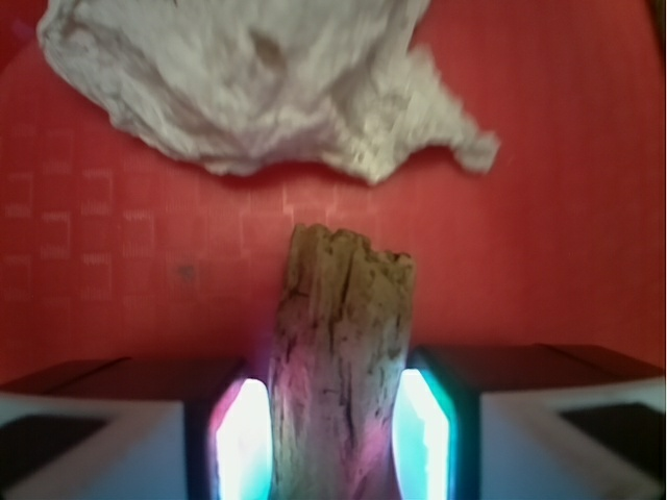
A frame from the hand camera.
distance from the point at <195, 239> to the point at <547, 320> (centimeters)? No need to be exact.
7 centimetres
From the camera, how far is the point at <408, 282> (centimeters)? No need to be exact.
6 centimetres
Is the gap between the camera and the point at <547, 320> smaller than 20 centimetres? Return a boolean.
true
